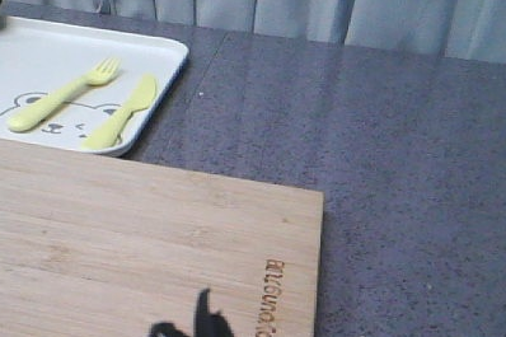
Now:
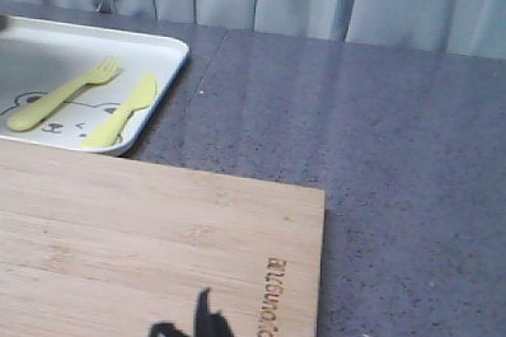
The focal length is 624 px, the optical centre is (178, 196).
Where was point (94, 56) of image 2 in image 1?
[94, 57]
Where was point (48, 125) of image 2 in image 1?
[48, 125]
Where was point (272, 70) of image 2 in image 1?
[272, 72]
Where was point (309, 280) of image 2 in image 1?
[308, 282]
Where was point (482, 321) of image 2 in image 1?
[479, 323]
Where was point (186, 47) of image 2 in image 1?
[185, 49]
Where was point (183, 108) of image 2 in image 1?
[183, 110]
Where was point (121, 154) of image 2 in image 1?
[120, 155]
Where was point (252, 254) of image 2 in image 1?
[251, 256]
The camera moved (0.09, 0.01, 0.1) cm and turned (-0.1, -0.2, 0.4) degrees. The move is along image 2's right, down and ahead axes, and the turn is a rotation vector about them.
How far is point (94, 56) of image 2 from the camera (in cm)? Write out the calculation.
In image 1: (94, 57)
Lens distortion: small
With the camera's turn undone = (94, 57) rotated by (0.1, 0.2, -0.4) degrees = (95, 57)
Shift in x = 95 - 94 = 1 px, too small to triangulate
Depth by eye ≈ 64.3 cm
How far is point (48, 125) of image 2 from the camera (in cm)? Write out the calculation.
In image 1: (48, 125)
Lens distortion: small
With the camera's turn undone = (48, 125) rotated by (0.1, 0.2, -0.4) degrees = (50, 125)
Shift in x = 50 - 48 = 2 px, too small to triangulate
Depth by eye ≈ 50.7 cm
